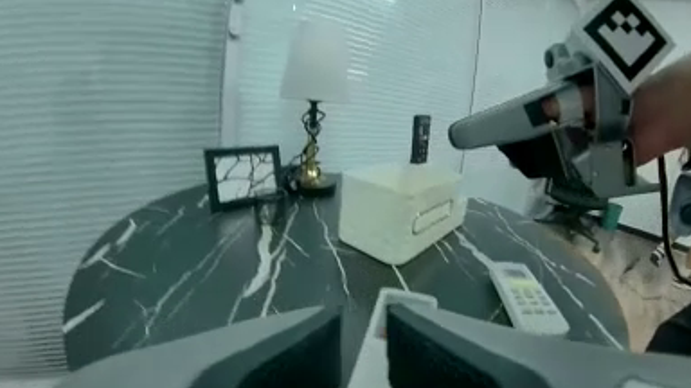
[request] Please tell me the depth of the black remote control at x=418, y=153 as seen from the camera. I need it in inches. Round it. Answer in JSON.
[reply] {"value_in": 20}
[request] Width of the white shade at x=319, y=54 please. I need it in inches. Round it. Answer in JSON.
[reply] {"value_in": 5}
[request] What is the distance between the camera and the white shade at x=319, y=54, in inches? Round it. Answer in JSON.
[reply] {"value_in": 20}
